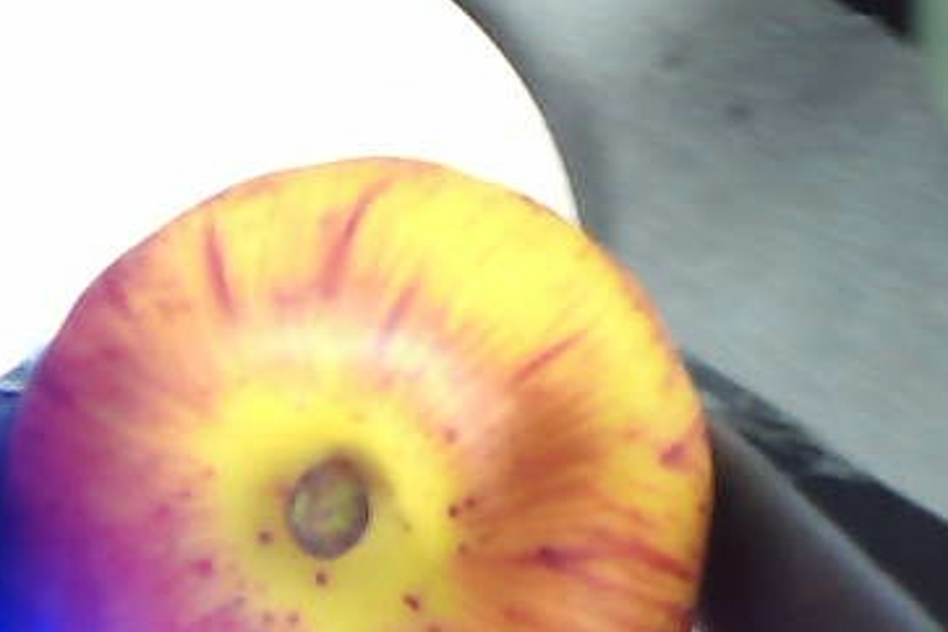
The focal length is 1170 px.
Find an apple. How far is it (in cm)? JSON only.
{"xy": [356, 437], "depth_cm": 9.3}
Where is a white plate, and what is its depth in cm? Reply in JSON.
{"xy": [137, 58], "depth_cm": 33.1}
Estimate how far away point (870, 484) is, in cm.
10.1
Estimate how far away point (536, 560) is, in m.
0.09
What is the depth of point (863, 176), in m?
0.34
